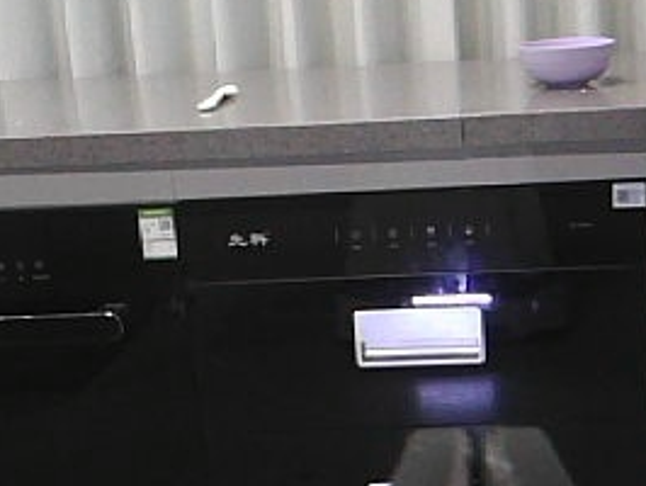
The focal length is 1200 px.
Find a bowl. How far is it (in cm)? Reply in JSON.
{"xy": [564, 61], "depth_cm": 157.2}
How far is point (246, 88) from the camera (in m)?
1.812
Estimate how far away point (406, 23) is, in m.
2.088
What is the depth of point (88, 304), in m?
1.534
